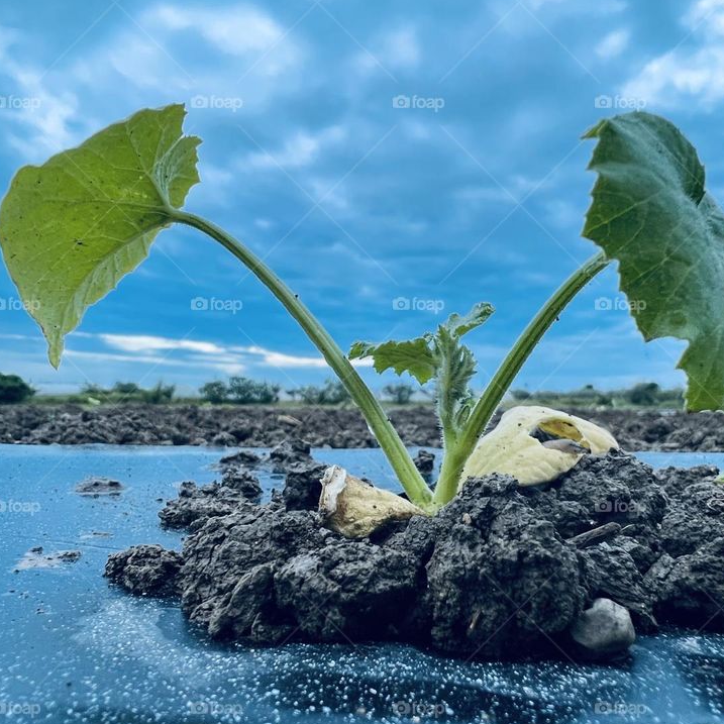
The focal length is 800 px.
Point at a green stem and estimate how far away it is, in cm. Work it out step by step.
Position in the image: (328, 354)
Opposite edges: (186, 210), (431, 507)
Size in pixels = sqrt((431 - 186)**2 + (507 - 210)**2) = 385 px
True size ~ 10.2 cm
Depth = focal length * true size / size in pixels = 800 * 10.2 / 385 = 21.2 cm
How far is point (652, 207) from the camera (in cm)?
14.0
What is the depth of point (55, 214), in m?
0.195
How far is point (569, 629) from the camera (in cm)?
15.1
